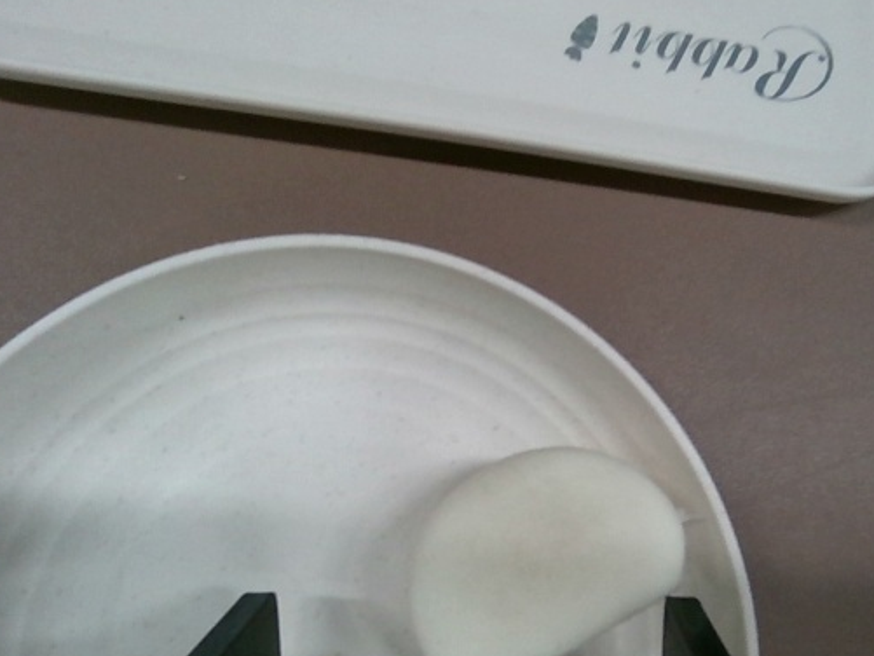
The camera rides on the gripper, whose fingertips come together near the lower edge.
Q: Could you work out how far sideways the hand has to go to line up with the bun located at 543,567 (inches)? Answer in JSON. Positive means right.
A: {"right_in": 0.7}
